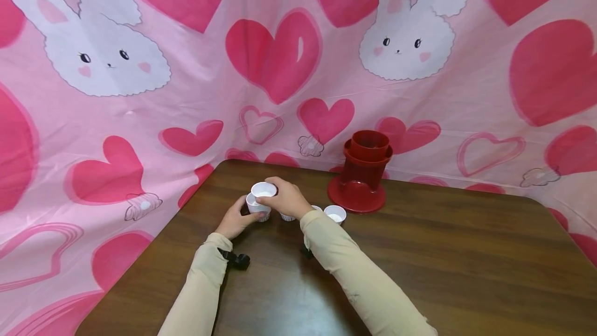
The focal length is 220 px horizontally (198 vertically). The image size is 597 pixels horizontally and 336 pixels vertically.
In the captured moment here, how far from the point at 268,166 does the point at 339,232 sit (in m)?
0.467

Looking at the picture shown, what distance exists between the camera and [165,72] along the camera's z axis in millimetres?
422

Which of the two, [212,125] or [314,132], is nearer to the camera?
[212,125]

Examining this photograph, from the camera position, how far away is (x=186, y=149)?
0.581 metres

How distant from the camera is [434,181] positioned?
0.659 metres

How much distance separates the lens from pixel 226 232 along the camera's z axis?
486 mm

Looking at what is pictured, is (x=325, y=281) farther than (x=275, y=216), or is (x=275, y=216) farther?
(x=275, y=216)

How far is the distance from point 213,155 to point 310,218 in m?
0.438

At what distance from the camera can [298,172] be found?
735mm

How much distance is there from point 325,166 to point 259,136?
0.242 meters

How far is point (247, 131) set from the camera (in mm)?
683

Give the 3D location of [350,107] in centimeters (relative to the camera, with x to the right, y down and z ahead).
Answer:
(13.1, -17.0, 55.4)

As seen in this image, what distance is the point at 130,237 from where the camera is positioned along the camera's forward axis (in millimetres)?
499

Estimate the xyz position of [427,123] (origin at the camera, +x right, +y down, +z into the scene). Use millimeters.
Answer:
(311, -119, 526)

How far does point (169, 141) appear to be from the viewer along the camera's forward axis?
1.752ft

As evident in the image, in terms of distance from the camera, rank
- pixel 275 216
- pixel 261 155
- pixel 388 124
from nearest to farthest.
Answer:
pixel 388 124 < pixel 275 216 < pixel 261 155

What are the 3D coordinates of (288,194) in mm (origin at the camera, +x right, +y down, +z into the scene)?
(-23, 62, 446)

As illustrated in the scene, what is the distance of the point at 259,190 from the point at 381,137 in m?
0.323

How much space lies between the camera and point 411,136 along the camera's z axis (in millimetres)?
560

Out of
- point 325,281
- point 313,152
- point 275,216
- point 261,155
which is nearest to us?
point 325,281

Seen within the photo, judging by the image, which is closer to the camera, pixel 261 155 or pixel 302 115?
pixel 302 115

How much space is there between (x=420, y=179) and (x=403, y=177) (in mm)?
50

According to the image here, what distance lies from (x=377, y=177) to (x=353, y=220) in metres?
0.148
